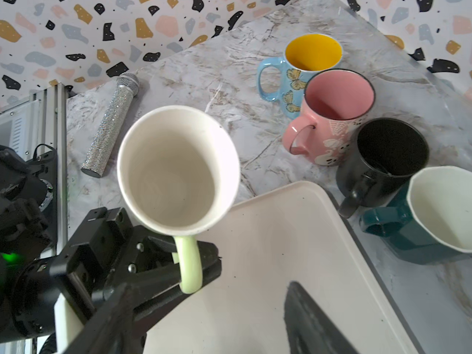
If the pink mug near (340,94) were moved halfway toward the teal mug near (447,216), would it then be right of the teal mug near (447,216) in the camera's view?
no
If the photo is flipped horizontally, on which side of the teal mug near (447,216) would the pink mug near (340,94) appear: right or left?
right
